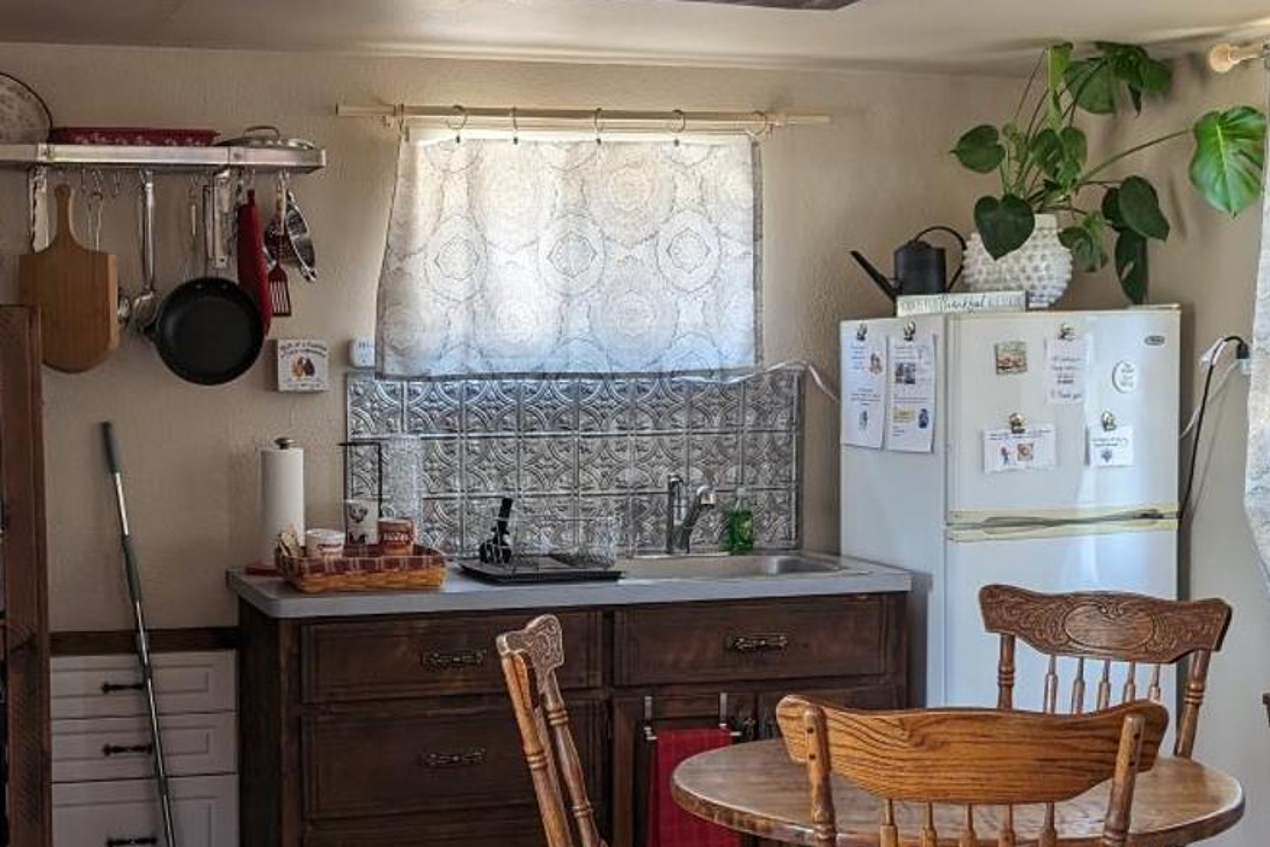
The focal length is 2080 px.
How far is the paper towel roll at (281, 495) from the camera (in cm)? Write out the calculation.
Endpoints: (281, 437), (284, 545)
Real size ≈ 26.1 cm
Size in the image = √((284 - 281)² + (545 - 437)²) = 108 px
Distance from the camera = focal length × real size / size in the image = 2080 × 26.1 / 108 = 502.7 cm
